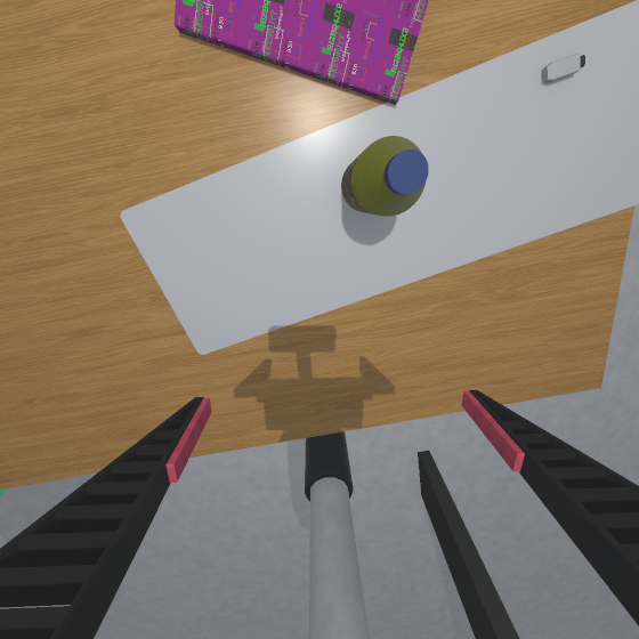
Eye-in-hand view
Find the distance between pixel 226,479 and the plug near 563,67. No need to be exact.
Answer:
Around 1783 millimeters, point to point.
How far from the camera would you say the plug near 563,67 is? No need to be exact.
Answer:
Maybe 335 millimeters.
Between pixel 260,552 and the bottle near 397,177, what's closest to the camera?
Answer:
The closer one is the bottle near 397,177.
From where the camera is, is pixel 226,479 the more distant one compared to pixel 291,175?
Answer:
Yes
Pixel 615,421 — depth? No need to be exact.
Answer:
Its depth is about 1464 millimeters.
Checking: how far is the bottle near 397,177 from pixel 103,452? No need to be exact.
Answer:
The distance is about 634 millimeters.
